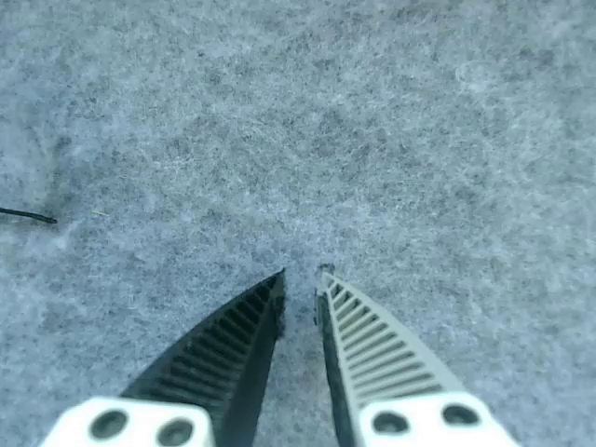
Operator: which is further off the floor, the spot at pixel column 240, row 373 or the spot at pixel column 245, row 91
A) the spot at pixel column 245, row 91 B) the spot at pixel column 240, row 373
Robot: B)
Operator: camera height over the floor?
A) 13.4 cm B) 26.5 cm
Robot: A)
